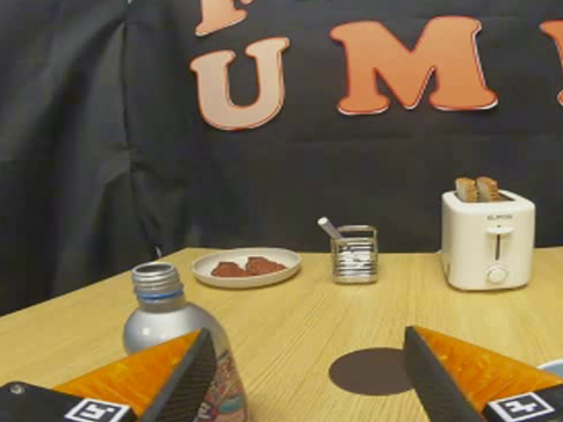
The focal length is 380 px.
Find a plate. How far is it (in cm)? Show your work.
Pixel: (267, 253)
Edges: (193, 271), (299, 264)
Size in the image = sqrt((299 - 193)^2 + (271 - 264)^2) = 106 px
True size ≈ 21.1 cm
Distance from the camera = focal length * true size / size in the image = 380 * 21.1 / 106 = 75.6 cm
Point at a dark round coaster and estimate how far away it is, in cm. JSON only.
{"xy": [370, 375], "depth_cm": 32.5}
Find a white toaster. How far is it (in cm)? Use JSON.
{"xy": [484, 226], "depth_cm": 47.3}
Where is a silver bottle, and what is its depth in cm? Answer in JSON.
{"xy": [170, 317], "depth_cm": 20.0}
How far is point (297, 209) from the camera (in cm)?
100.4
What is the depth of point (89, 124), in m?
1.082
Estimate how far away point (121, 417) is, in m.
0.071
